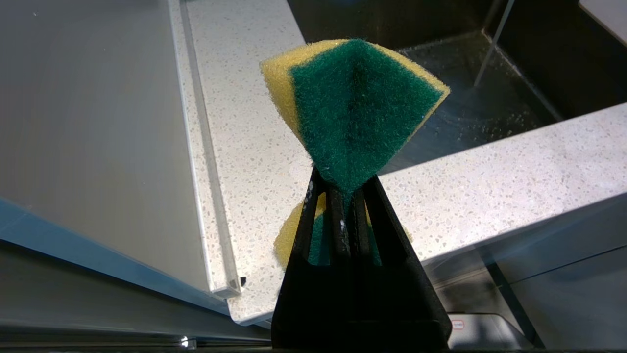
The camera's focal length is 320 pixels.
The surface at <193, 112> lies at roughly 34.6 centimeters from the camera.
The surface at <514, 305> lies at roughly 98.7 centimeters from the camera.
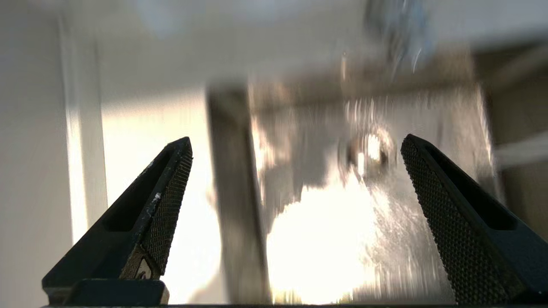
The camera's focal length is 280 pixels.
The surface at <348, 290> lies at roughly 44.4 centimeters from the camera.
The surface at <154, 45> lies at roughly 41.0 centimeters from the camera.
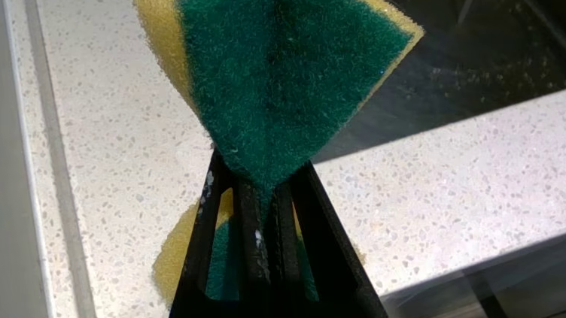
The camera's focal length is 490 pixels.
The surface at <542, 108> lies at roughly 38.6 centimeters from the camera.
The surface at <510, 62> lies at roughly 65.6 centimeters from the camera.
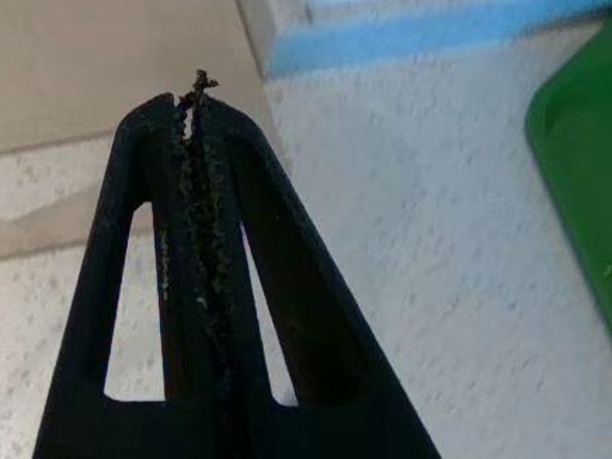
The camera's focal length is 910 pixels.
The surface at <520, 174> lies at roughly 42.8 centimeters from the camera.
The surface at <357, 80> lies at roughly 42.8 centimeters from the camera.
